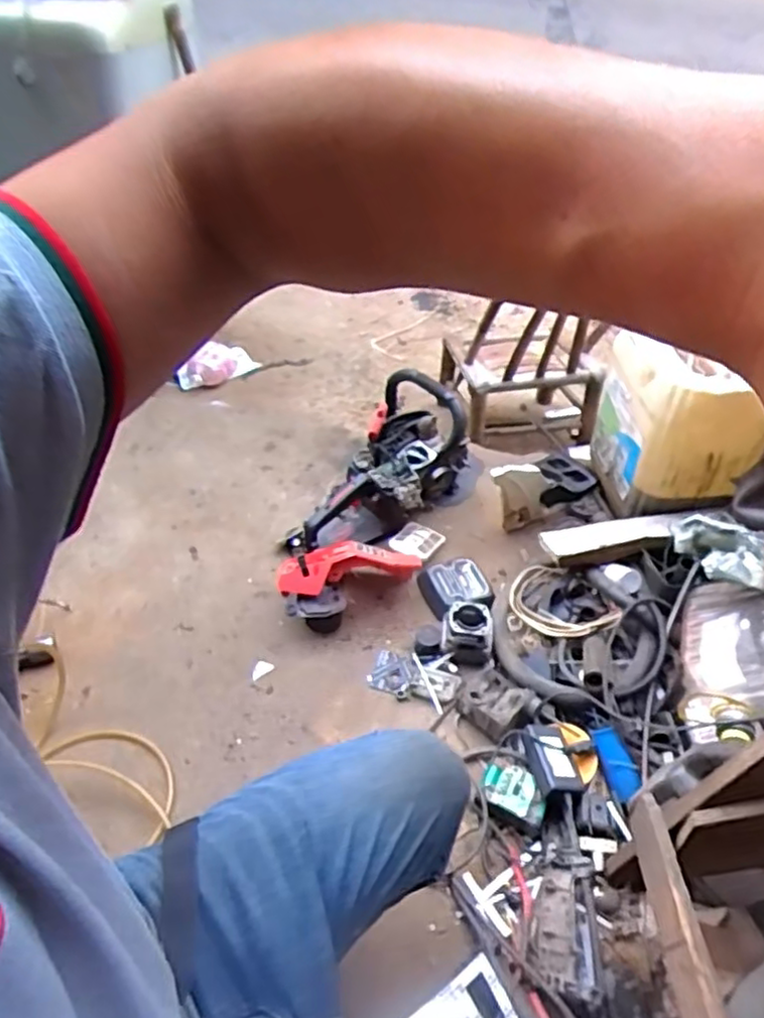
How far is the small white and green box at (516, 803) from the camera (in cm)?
98.0
